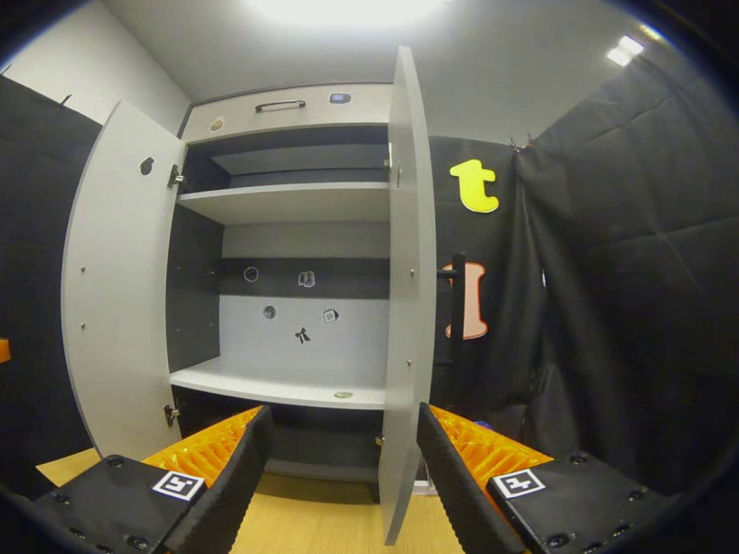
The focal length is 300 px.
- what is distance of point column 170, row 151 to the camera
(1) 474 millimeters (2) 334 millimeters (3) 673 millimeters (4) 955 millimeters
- 1
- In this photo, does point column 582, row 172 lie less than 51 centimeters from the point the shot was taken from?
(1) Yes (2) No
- 2
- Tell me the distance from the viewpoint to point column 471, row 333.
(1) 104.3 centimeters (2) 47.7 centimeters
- 1
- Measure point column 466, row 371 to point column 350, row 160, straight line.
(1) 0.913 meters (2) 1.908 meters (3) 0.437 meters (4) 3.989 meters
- 1
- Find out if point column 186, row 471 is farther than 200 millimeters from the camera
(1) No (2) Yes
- 1
